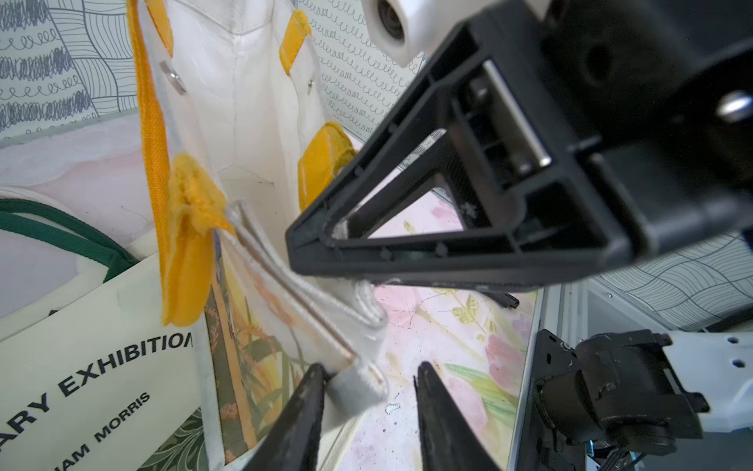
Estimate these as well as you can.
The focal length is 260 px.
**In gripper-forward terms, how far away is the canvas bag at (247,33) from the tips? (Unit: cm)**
19.8

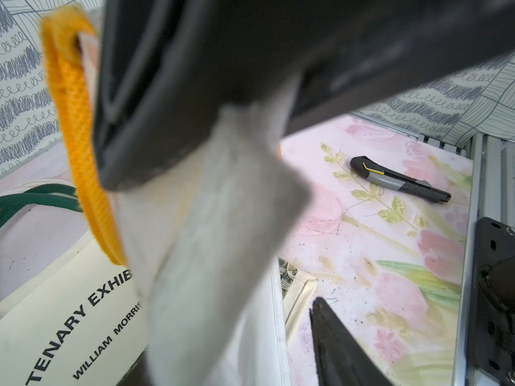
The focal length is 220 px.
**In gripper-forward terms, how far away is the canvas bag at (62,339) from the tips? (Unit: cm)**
7.8

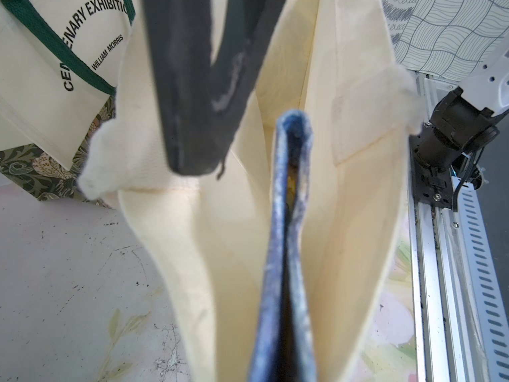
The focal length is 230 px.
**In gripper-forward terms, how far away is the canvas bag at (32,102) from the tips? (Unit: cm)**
17.0

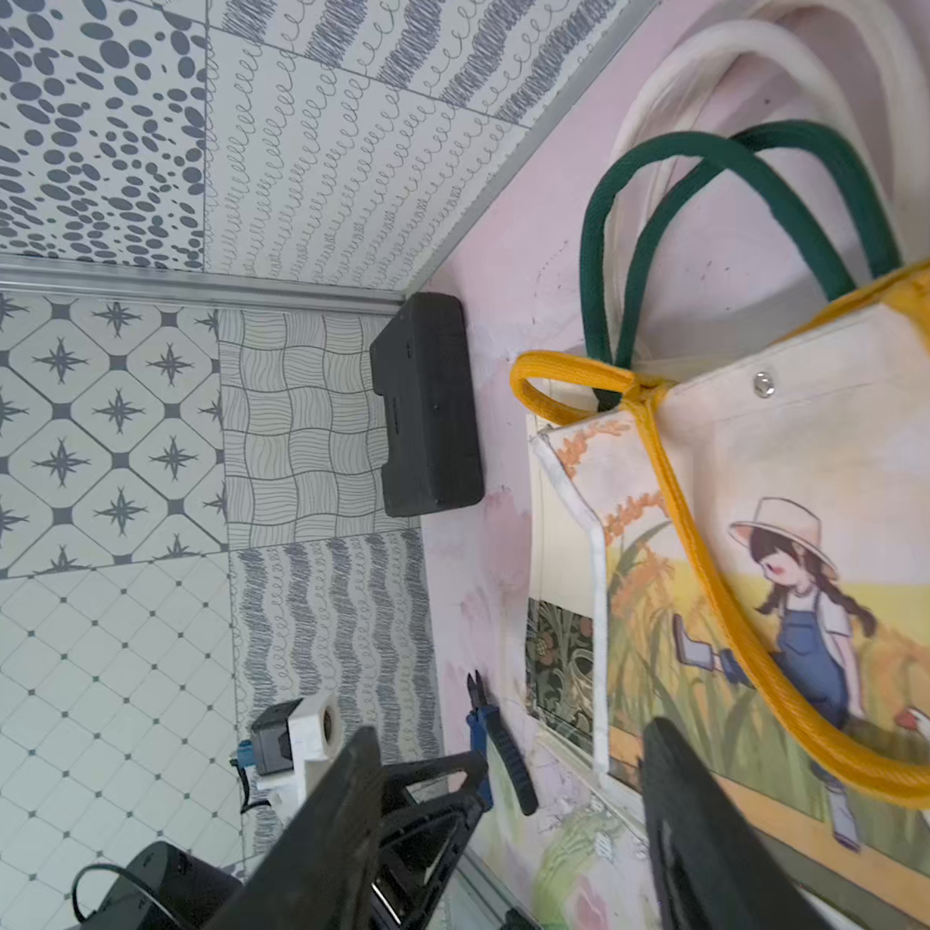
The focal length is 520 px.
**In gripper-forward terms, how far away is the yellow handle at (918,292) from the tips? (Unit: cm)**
10.8

